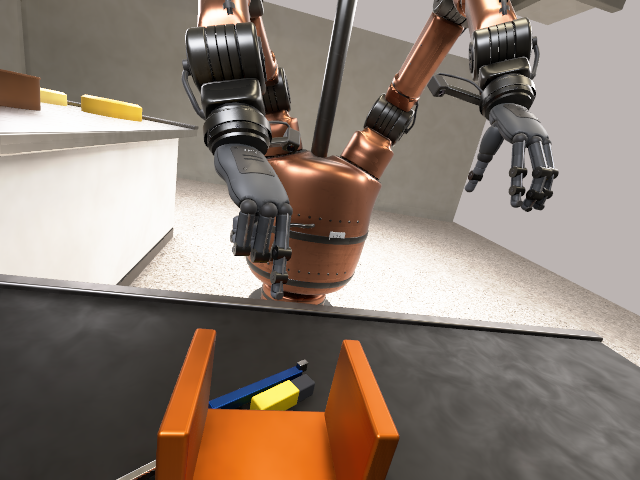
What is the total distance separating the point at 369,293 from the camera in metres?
2.665

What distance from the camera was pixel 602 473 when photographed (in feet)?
1.252

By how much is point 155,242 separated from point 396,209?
16.339 ft

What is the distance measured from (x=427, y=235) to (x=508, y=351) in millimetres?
4770

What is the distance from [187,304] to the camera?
54.7cm

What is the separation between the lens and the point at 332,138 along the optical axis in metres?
5.871

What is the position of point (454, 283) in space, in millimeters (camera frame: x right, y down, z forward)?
(1389, 449, 3288)

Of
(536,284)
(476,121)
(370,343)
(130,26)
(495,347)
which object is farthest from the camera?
(476,121)

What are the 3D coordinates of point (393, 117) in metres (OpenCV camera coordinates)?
(0.199, -0.331, 0.861)

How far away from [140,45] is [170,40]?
46.5 cm

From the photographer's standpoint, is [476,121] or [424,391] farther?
[476,121]

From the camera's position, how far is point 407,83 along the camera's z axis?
0.785 metres

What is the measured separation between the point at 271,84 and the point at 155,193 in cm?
188.3

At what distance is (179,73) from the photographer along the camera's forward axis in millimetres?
5182

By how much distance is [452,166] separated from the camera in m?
6.391

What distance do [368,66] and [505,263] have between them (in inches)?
155.32

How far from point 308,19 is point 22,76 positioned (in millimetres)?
4894

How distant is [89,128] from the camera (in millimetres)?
1217

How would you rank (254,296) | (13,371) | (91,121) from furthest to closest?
(91,121)
(254,296)
(13,371)

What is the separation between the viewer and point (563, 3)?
11.151ft

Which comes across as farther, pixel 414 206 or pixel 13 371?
pixel 414 206

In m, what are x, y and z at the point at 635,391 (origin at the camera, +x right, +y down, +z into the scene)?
(0.556, 0.267, 0.562)

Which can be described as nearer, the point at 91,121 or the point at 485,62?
the point at 485,62
